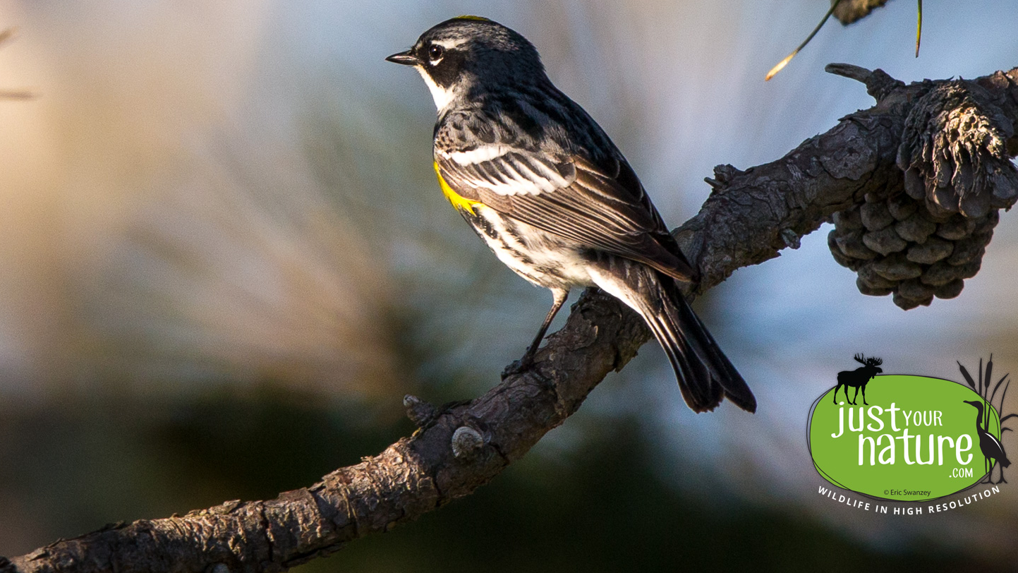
- nearest pick (the yellow-rumped warbler @ 558,193, the pine cone @ 909,249): the pine cone
- the yellow-rumped warbler @ 558,193 span across: 5 cm
- longest extent of the yellow-rumped warbler @ 558,193: 14 cm
- the hanging pine cone @ 933,200 tip-to-tip length: 6 cm
- the hanging pine cone @ 933,200 depth estimate: 31 cm
